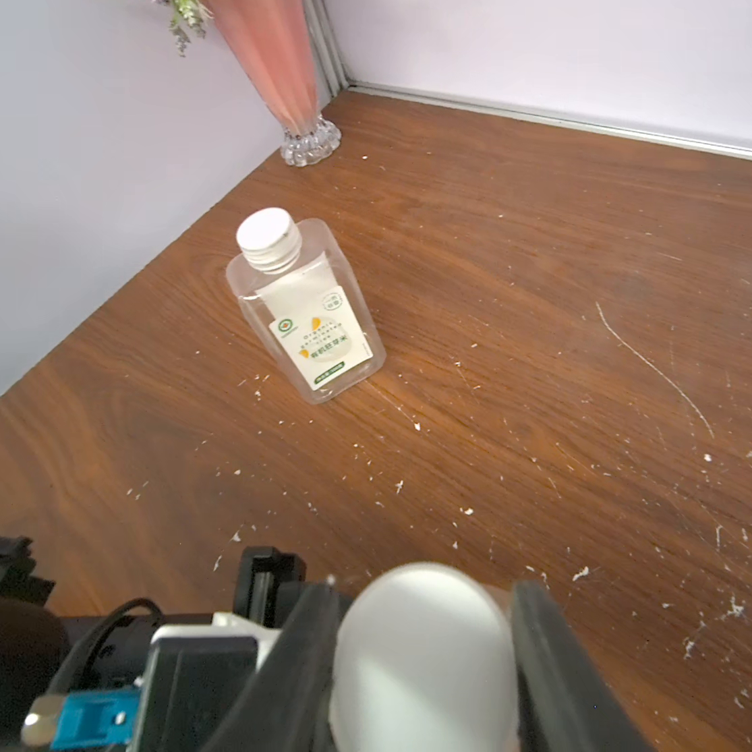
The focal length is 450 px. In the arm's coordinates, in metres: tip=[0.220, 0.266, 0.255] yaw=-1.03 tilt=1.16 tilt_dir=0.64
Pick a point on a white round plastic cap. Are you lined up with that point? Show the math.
White round plastic cap: pixel (425, 674)
Spot straight below the gripper: (408, 609)
Offset right in the image ≈ 0.007 m
Offset up in the image ≈ -0.012 m
Image right, in the arm's axes = (cos(yaw), sin(yaw)) = (cos(-1.03), sin(-1.03)) = (0.515, -0.857)
Image up, in the arm's axes = (-sin(yaw), cos(yaw)) = (0.857, 0.515)
Move = offset right · image right + offset up · image up = 0.007 · (0.515, -0.857) + (-0.012) · (0.857, 0.515) = (-0.007, -0.012) m
Goal = tip + move = (0.220, 0.266) + (-0.007, -0.012) = (0.213, 0.254) m
Distance to move = √((-0.007)² + (-0.012)²) = 0.014 m
Lined up (within 0.02 m)? 0.014 < 0.02, so yes
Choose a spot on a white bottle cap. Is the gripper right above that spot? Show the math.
White bottle cap: pixel (268, 236)
Spot straight below the gripper: (408, 609)
Offset right in the image ≈ -0.111 m
Offset up in the image ≈ 0.227 m
Image right, in the arm's axes = (cos(yaw), sin(yaw)) = (cos(-1.03), sin(-1.03)) = (0.515, -0.857)
Image up, in the arm's axes = (-sin(yaw), cos(yaw)) = (0.857, 0.515)
Move = offset right · image right + offset up · image up = -0.111 · (0.515, -0.857) + 0.227 · (0.857, 0.515) = (0.137, 0.212) m
Goal = tip + move = (0.220, 0.266) + (0.137, 0.212) = (0.357, 0.478) m
Distance to move = √(0.137² + 0.212²) = 0.252 m
Lined up (within 0.02 m)? 0.252 ≥ 0.02, so no
